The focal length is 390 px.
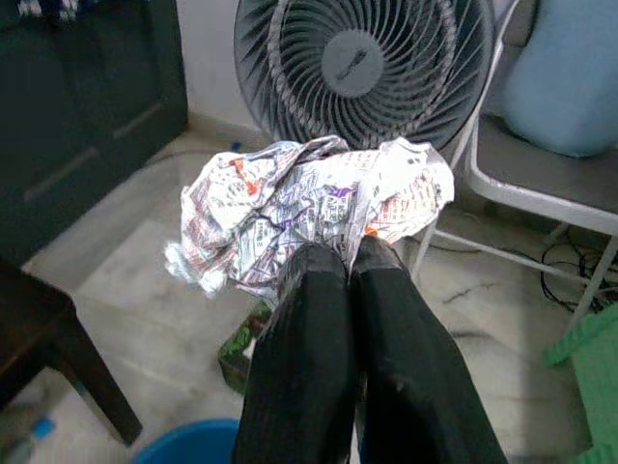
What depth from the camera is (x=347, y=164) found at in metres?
0.108

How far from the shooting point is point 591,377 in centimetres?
77.2

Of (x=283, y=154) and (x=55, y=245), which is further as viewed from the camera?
(x=55, y=245)

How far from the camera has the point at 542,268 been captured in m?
0.936

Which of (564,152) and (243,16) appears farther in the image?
(564,152)

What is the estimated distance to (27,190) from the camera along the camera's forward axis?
90.8 centimetres

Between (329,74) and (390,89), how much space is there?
0.065 meters

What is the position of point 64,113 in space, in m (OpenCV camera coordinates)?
(-0.590, -0.279, 0.945)

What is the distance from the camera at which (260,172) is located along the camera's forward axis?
0.384 ft

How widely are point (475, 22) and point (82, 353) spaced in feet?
1.924

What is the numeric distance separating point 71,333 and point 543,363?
0.950 metres

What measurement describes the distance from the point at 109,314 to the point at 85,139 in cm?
46.6

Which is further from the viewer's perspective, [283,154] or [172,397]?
[172,397]

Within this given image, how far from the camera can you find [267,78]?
1.413 ft

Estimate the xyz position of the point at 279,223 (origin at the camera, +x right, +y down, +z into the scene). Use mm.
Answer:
(-8, -2, 113)

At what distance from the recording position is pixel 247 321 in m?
0.761

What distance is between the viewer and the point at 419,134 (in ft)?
1.410
